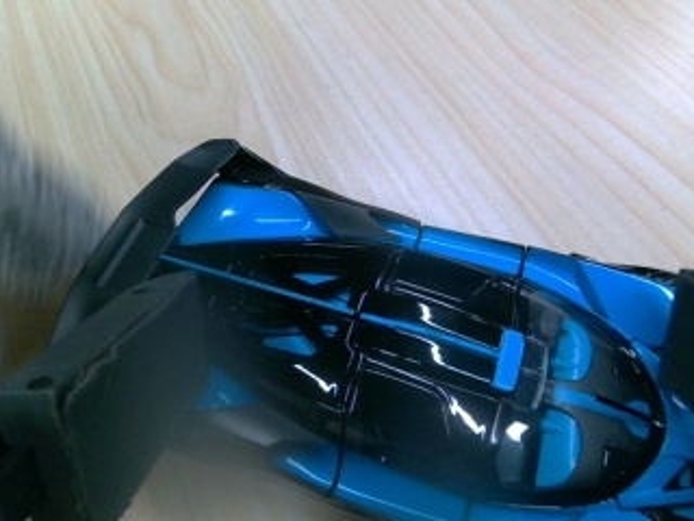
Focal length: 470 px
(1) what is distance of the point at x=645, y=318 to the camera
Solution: 9.4 cm.
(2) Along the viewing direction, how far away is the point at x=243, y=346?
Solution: 9.2 cm.
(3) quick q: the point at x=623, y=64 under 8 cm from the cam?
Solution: No.
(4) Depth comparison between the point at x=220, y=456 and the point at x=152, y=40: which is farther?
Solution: The point at x=152, y=40.
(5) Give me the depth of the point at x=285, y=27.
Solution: 19.4 cm.
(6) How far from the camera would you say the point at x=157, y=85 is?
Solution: 18.5 cm.
